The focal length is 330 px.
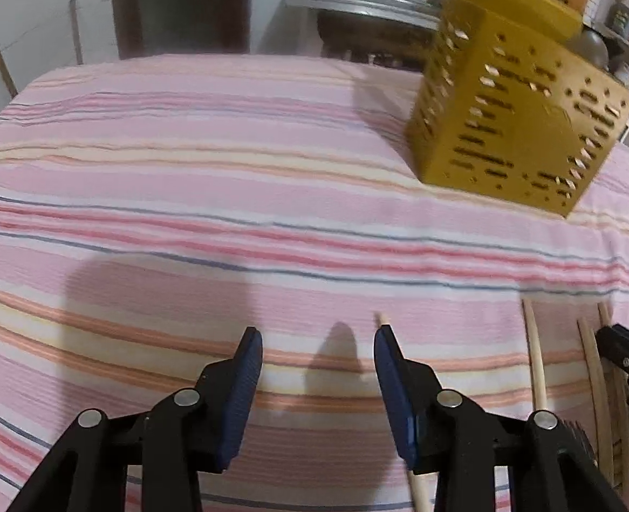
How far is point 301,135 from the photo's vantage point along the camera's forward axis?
0.772 feet

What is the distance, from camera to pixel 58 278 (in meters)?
0.14

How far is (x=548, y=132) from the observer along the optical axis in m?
0.18

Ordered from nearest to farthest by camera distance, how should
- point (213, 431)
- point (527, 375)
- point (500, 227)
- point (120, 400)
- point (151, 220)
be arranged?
point (213, 431) < point (120, 400) < point (527, 375) < point (151, 220) < point (500, 227)

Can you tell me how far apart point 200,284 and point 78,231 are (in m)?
0.09

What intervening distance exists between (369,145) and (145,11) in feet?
5.06

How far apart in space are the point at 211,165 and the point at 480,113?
176mm

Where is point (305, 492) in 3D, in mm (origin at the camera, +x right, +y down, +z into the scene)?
(-4, 89, 103)

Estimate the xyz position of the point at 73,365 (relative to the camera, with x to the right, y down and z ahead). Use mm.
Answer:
(-110, 50, 116)

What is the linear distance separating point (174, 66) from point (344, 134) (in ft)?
0.72

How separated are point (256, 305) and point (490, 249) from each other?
145 mm

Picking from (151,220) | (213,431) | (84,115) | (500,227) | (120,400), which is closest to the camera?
(213,431)

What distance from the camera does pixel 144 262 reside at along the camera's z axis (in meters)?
0.15

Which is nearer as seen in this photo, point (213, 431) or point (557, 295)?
point (213, 431)

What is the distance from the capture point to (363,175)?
216mm

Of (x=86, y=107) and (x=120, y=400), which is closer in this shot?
(x=120, y=400)

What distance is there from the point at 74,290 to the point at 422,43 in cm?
108.1

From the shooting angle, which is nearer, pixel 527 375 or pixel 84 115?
pixel 527 375

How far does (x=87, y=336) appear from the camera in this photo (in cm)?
12.6

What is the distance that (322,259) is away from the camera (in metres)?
0.17

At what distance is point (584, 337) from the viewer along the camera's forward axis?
0.503ft

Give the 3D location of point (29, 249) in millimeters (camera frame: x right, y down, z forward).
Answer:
(-170, -3, 145)

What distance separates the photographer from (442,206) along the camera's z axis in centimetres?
20.8
